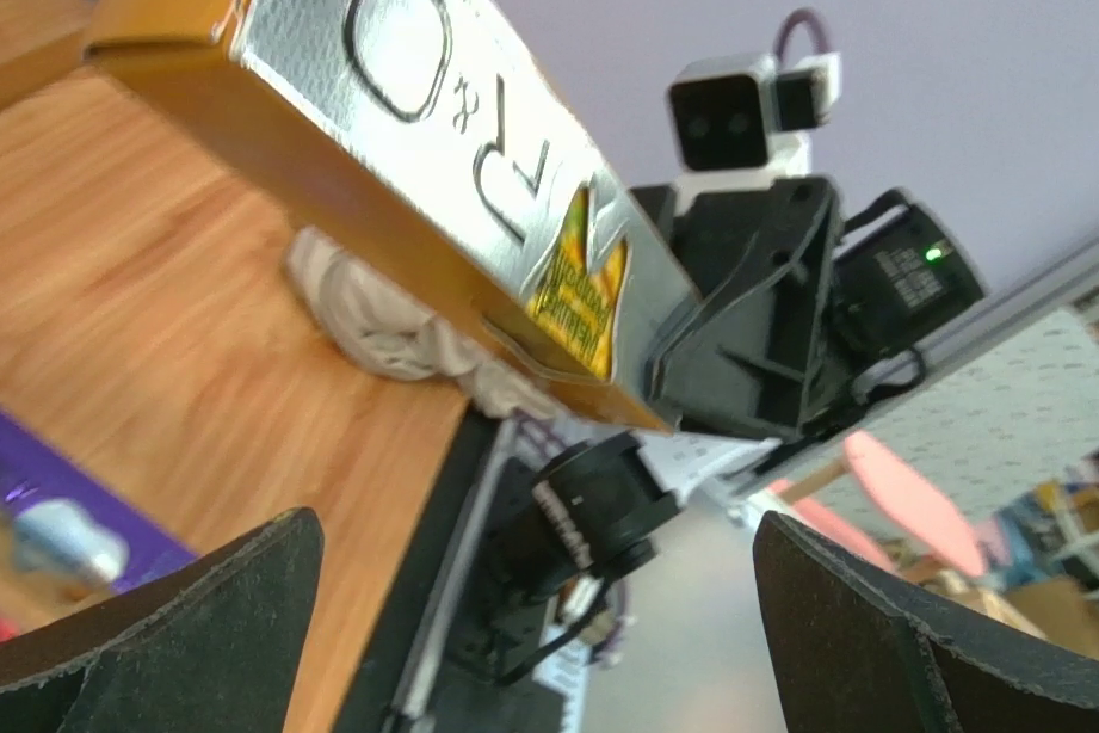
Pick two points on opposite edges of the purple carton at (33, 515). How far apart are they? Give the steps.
Actual span ≈ 4.5 cm
Endpoints: (9, 548), (72, 464)
Span in the image = √((72 − 9)² + (548 − 464)²) = 105 px
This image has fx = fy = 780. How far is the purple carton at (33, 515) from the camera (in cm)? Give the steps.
Distance = focal length × actual span ÷ span in the image = 780 × 4.5 ÷ 105 = 33.4 cm
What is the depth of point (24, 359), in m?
0.431
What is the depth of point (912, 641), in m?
0.088
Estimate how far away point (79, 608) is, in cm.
36.7
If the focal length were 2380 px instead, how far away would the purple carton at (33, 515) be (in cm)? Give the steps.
Distance = focal length × actual span ÷ span in the image = 2380 × 4.5 ÷ 105 = 102.0 cm
